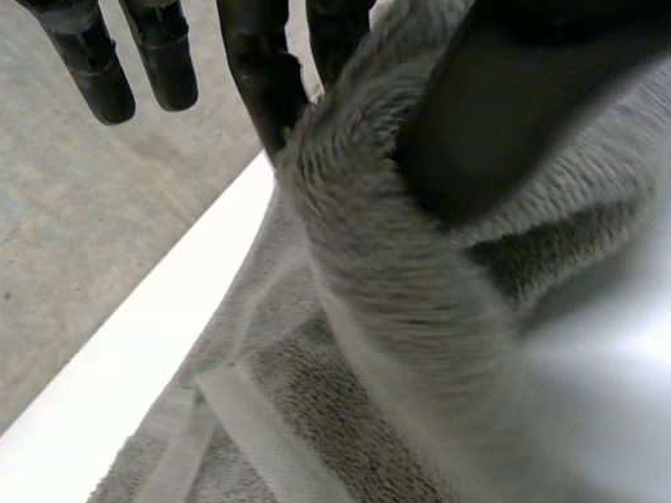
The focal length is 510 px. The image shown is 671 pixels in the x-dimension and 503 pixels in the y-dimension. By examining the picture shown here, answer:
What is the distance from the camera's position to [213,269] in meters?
0.47

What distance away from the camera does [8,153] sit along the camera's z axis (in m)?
0.55

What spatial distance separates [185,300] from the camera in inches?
17.99

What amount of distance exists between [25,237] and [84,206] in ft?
0.24

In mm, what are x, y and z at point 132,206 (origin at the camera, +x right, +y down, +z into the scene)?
(-253, -56, 626)

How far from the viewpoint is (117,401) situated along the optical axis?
0.39 metres

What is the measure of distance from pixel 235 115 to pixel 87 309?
12.50 inches

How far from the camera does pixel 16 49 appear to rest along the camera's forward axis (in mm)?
551

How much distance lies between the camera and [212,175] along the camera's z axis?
0.68m

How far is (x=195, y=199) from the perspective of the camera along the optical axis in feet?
2.20

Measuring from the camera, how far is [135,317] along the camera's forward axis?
0.53 meters

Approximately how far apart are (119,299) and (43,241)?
10.9 cm

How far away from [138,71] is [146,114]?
5.2 cm

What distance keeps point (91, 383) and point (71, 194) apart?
0.24 metres

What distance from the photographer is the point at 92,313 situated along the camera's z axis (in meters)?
0.60

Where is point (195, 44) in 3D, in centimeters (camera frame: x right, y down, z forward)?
(-18.4, -27.2, 66.2)

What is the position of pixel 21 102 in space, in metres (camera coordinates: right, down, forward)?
(-0.350, -0.166, 0.556)

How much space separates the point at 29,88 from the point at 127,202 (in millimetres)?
162
